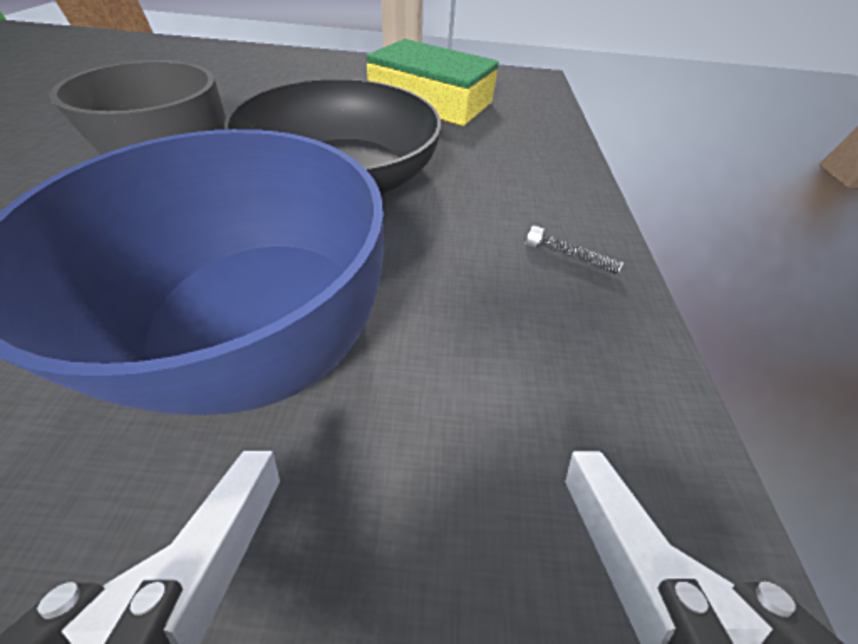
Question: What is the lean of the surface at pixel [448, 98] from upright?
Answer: roughly 1 degree

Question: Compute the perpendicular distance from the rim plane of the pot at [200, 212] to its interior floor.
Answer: roughly 55 millimeters

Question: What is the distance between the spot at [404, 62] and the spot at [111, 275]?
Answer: roughly 284 millimeters

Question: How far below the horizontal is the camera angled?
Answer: roughly 53 degrees

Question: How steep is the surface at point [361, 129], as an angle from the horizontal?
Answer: roughly 32 degrees

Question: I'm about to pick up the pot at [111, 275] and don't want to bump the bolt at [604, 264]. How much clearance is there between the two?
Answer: roughly 98 millimeters

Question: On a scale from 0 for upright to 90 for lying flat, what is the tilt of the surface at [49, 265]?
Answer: roughly 7 degrees

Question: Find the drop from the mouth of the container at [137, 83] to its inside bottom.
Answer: roughly 41 millimeters

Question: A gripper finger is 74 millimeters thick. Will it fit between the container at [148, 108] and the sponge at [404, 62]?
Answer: yes

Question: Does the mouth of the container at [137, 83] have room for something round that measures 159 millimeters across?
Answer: no

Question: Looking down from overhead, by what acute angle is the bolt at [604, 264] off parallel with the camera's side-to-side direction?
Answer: roughly 29 degrees

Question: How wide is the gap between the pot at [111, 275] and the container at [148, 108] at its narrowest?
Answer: roughly 83 millimeters

